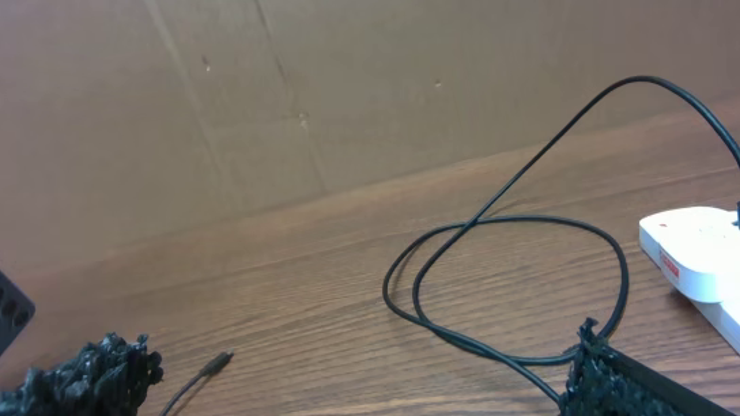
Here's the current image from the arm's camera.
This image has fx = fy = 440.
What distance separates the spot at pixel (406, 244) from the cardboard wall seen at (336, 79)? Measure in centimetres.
25.0 centimeters.
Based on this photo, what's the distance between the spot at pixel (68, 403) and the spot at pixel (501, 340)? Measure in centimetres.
30.4 centimeters.
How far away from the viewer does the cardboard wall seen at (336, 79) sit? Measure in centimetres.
58.6 centimeters.
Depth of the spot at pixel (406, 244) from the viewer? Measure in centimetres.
48.0 centimeters.
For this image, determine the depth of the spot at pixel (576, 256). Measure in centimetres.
38.3 centimeters.
